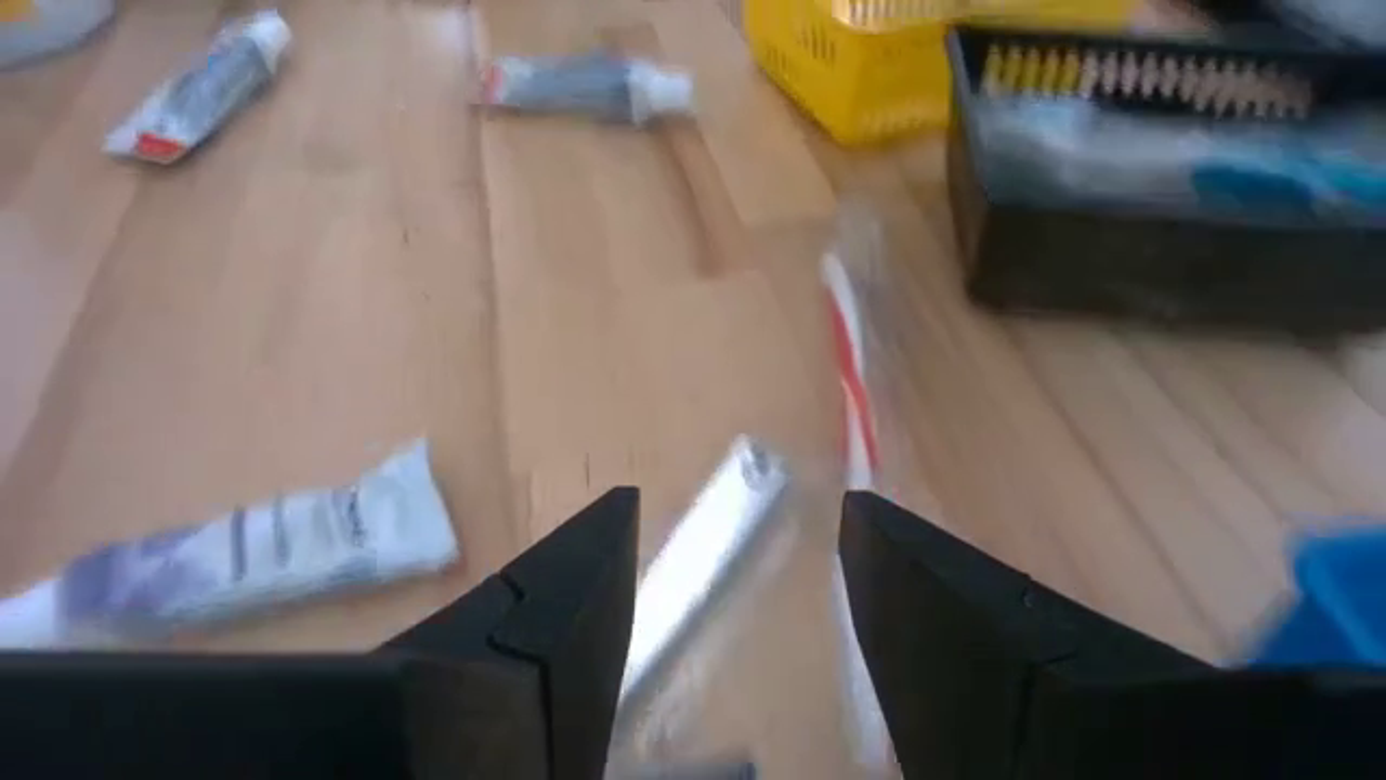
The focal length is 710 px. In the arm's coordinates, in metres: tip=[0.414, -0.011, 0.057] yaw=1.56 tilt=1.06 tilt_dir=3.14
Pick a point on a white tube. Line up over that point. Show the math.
White tube: at (349, 538)
Spot straight below the gripper: (736, 669)
Offset right in the image ≈ -0.093 m
Offset up in the image ≈ 0.026 m
Image right, in the arm's axes = (cos(yaw), sin(yaw)) = (cos(1.56), sin(1.56)) = (0.011, 1.000)
Image up, in the arm's axes = (-sin(yaw), cos(yaw)) = (-1.000, 0.011)
Move = offset right × image right + offset up × image up = -0.093 × (0.011, 1.000) + 0.026 × (-1.000, 0.011) = (-0.027, -0.093) m
New position = tip + move = (0.414, -0.011) + (-0.027, -0.093) = (0.387, -0.104) m
Distance to move = √((-0.027)² + (-0.093)²) = 0.097 m
Lined up already (within 0.02 m)? 0.097 ≥ 0.02, so no
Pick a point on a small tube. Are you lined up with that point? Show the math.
Small tube: at (200, 98)
Spot straight below the gripper: (736, 669)
Offset right in the image ≈ -0.222 m
Offset up in the image ≈ 0.234 m
Image right, in the arm's axes = (cos(yaw), sin(yaw)) = (cos(1.56), sin(1.56)) = (0.011, 1.000)
Image up, in the arm's axes = (-sin(yaw), cos(yaw)) = (-1.000, 0.011)
Move = offset right × image right + offset up × image up = -0.222 × (0.011, 1.000) + 0.234 × (-1.000, 0.011) = (-0.236, -0.219) m
New position = tip + move = (0.414, -0.011) + (-0.236, -0.219) = (0.178, -0.230) m
Distance to move = √((-0.236)² + (-0.219)²) = 0.322 m
Lined up (within 0.02 m)? 0.322 ≥ 0.02, so no
